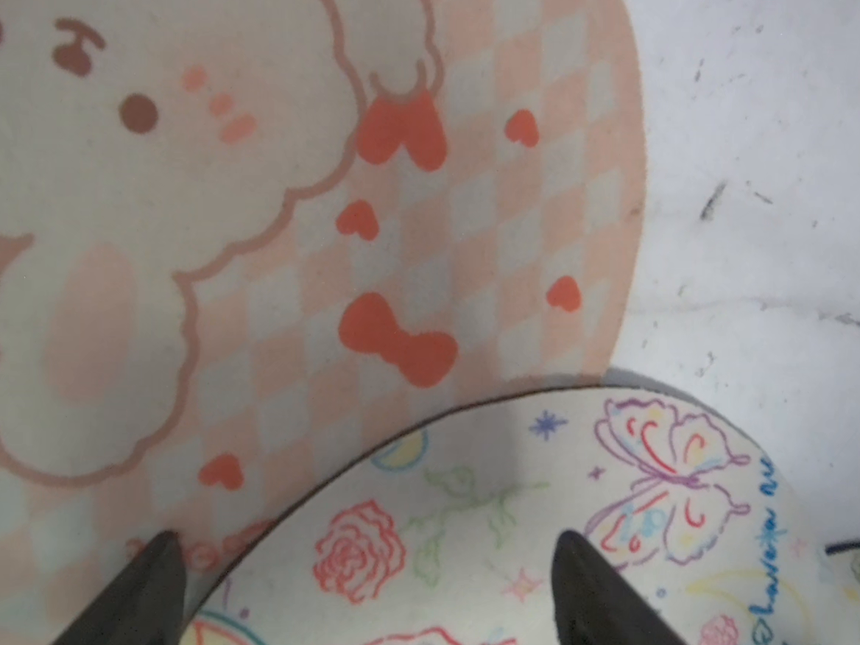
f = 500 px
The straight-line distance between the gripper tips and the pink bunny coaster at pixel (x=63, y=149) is 88 millimetres.
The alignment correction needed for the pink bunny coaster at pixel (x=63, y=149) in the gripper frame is 51 millimetres to the left and 69 millimetres up.
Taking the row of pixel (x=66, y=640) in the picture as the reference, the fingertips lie above it.
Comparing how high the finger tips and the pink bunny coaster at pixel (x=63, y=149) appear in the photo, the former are lower.
